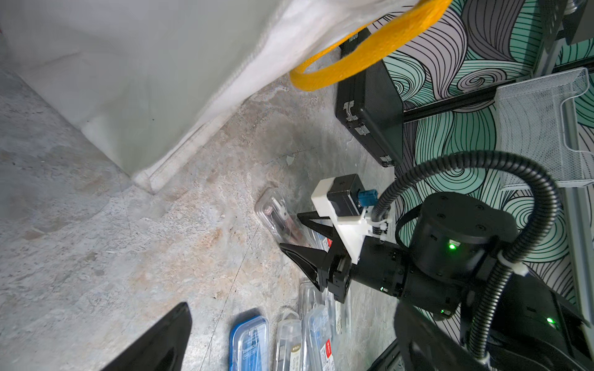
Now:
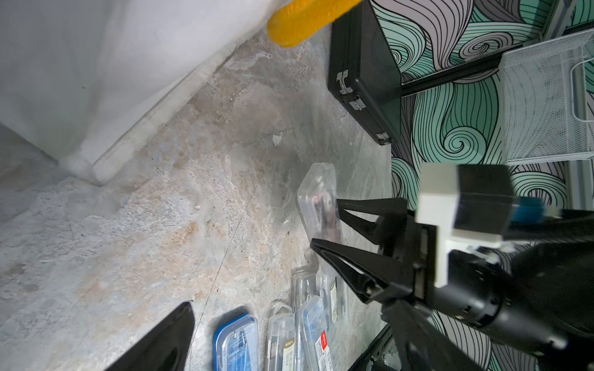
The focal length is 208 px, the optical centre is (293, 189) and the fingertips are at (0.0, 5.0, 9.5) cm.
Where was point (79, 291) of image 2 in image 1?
[131, 279]
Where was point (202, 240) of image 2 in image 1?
[225, 245]
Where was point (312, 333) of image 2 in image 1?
[318, 340]
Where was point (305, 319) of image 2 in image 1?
[311, 325]
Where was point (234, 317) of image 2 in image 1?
[248, 317]
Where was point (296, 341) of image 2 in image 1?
[302, 347]
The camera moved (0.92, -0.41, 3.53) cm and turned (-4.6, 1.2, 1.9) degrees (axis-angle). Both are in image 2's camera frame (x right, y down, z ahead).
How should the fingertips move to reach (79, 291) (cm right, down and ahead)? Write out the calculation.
Same point in image 1: (131, 279)
Lens distortion: small
Corrected for the turn = (131, 279) rotated by (4.6, -1.2, -1.9) degrees = (132, 266)
Parallax in x = 132 - 79 = 53 px
Pixels from centre = 132 - 293 = -161 px
Depth = (focal length * move right - pixels from centre * move ahead) / parallax = (208 * 0.92 - (-161) * 3.53) / 53 = (191.36 - (-568.33)) / 53 = 759.69 / 53 = 14.3 cm
Right of the camera ~ -14.8 cm
Down from the camera ~ 6.6 cm
From the fingertips = (right, down, depth) - fingertips = (-14.8, 6.6, 14.3) - (0.0, 5.0, 9.5) = (-14.8, 1.6, 4.8) cm
If I closed now, would that point be between the fingertips? no
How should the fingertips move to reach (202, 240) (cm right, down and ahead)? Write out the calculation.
Same point in image 1: (225, 245)
Lens distortion: small
Corrected for the turn = (225, 245) rotated by (4.6, -1.2, -1.9) degrees = (223, 230)
Parallax in x = 223 - 202 = 21 px
Pixels from centre = 223 - 293 = -70 px
Depth = (focal length * move right - pixels from centre * move ahead) / parallax = (208 * 0.92 - (-70) * 3.53) / 21 = (191.36 - (-247.1)) / 21 = 438.46 / 21 = 20.9 cm
Right of the camera ~ -9.0 cm
Down from the camera ~ 4.8 cm
From the fingertips = (right, down, depth) - fingertips = (-9.0, 4.8, 20.9) - (0.0, 5.0, 9.5) = (-9.0, -0.2, 11.4) cm
If I closed now, would that point be between the fingertips? no
